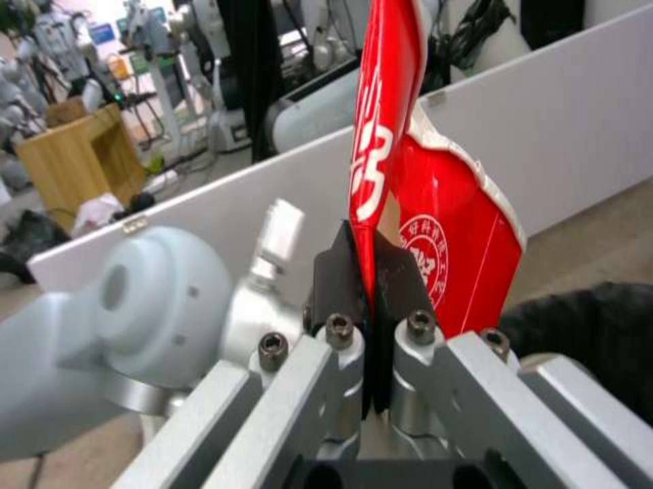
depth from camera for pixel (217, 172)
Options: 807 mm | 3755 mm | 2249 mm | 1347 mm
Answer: 2249 mm
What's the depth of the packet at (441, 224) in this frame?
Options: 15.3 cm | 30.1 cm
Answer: 15.3 cm
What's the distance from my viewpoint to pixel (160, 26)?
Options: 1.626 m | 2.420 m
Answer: 2.420 m
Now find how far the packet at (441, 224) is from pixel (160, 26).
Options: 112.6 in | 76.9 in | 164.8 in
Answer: 112.6 in
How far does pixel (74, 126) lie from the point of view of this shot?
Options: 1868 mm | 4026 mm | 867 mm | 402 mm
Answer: 1868 mm
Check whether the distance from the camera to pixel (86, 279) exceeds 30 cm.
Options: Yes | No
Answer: Yes
